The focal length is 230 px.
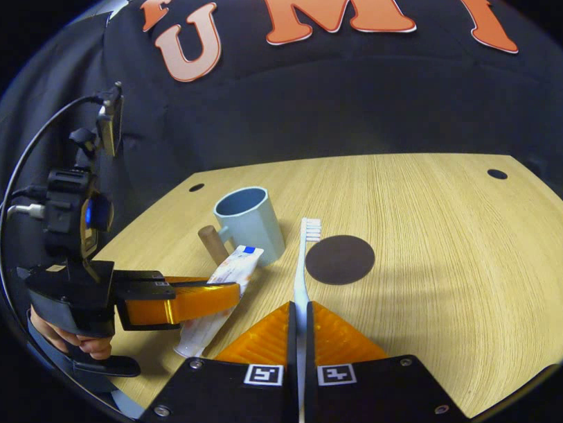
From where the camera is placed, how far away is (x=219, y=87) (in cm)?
56.4

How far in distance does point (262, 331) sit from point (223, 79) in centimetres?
69.8

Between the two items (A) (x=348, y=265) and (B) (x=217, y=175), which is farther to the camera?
(B) (x=217, y=175)

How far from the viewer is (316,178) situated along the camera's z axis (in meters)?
0.514

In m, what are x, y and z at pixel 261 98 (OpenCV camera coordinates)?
(-0.063, -0.365, 0.555)

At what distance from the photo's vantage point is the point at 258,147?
2.272ft

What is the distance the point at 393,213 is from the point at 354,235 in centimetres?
8.9

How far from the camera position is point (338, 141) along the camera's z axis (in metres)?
0.578

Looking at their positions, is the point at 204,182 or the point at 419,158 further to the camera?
the point at 204,182

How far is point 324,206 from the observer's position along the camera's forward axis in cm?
40.9

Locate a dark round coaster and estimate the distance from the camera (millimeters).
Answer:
(340, 259), 278 millimeters

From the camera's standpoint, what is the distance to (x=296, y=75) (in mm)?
470

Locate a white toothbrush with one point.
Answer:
(301, 287)

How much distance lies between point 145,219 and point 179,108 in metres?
0.460

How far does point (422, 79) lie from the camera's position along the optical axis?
342 millimetres

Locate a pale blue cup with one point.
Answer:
(251, 222)

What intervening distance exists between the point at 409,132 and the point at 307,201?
0.346 m

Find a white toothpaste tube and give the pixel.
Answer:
(233, 268)

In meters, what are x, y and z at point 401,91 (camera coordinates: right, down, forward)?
(0.278, -0.323, 0.394)

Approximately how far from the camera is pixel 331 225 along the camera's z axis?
357 mm

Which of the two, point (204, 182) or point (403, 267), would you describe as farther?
point (204, 182)
